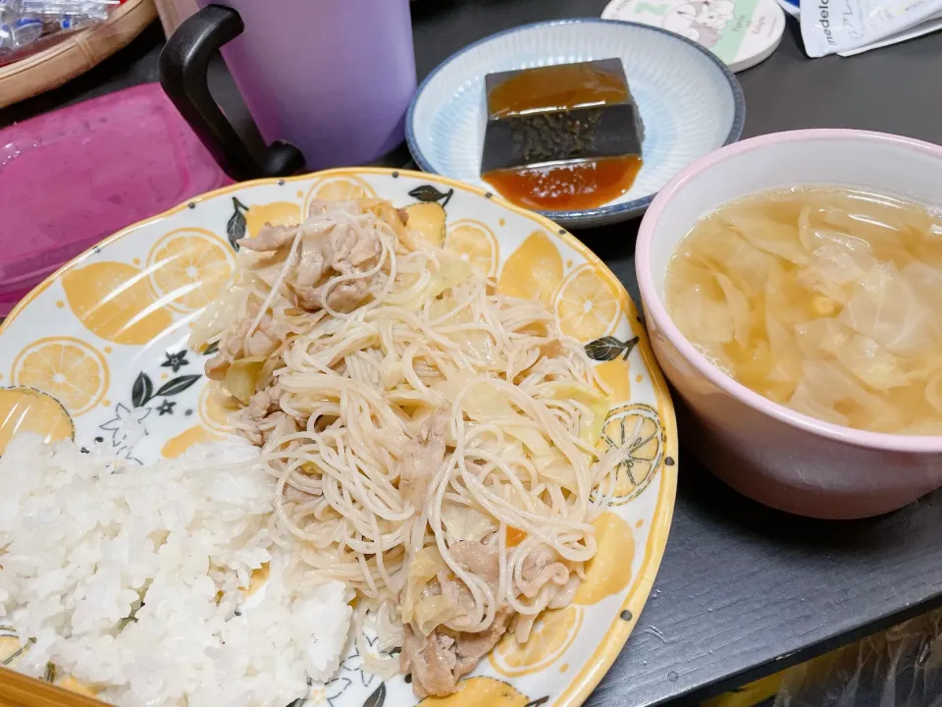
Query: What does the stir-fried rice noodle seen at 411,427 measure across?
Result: 11.3 centimetres.
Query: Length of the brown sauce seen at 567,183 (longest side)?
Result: 6.2 centimetres.
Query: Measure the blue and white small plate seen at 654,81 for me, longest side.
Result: 15.9 centimetres.
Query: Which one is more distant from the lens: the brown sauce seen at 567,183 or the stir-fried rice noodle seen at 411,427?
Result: The brown sauce.
